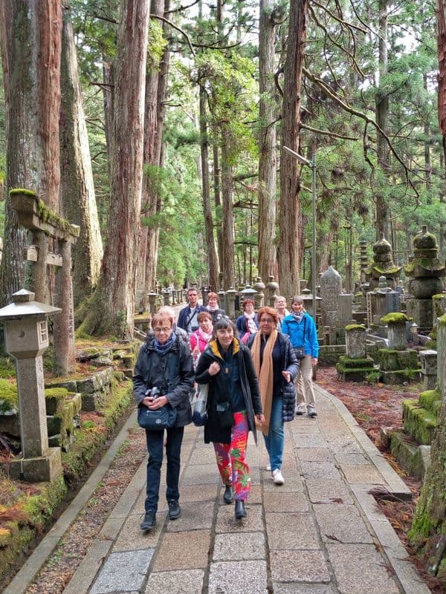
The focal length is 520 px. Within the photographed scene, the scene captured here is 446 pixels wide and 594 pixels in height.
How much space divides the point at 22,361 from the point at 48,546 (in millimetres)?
1620

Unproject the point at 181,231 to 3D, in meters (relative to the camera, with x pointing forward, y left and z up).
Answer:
(27.43, 2.23, 3.49)

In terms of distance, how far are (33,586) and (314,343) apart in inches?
190

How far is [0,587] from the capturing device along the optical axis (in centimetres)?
352

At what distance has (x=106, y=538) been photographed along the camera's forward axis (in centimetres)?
409

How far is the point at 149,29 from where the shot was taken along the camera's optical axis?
561 inches

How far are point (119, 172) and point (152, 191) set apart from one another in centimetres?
813

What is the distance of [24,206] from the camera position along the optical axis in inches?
242

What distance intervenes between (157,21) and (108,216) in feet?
26.3

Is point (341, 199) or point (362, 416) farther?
point (341, 199)

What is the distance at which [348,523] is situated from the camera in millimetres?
4084

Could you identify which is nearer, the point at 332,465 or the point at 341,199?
the point at 332,465

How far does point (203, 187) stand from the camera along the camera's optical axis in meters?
23.4

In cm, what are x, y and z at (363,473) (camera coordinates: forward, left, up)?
(525, -142, -178)

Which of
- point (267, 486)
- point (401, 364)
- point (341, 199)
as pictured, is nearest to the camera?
point (267, 486)

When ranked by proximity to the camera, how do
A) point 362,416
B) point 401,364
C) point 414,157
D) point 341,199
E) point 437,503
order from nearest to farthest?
point 437,503 → point 362,416 → point 401,364 → point 341,199 → point 414,157

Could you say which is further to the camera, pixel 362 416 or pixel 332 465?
pixel 362 416

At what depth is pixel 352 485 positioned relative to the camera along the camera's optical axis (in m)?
4.92

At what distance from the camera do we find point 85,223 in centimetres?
1214

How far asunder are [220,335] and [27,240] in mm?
5034

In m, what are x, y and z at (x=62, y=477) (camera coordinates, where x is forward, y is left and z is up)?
(5.19, 1.60, -1.81)

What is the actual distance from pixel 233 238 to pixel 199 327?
16.3m

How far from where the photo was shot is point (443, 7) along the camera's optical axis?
3487 millimetres
